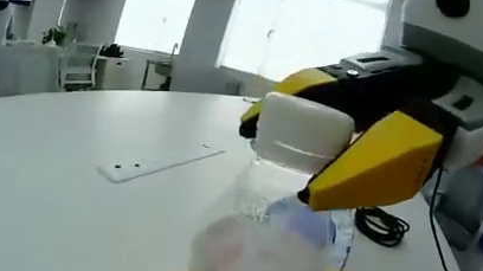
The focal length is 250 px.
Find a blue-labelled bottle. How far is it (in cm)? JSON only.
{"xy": [340, 221], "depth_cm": 36.4}
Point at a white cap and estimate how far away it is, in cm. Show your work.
Position in the image: (304, 129)
Edges: (260, 121), (342, 149)
Span in the image = √((342 - 260)² + (149 - 121)²) = 87 px
Physical span ≈ 2.7 cm
Distance = focal length · physical span / span in the image = 250 · 2.7 / 87 = 7.8 cm
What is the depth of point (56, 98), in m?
0.566
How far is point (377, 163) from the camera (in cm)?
6.3
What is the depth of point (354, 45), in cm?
216.2
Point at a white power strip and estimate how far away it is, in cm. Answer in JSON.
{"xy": [160, 163], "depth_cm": 40.2}
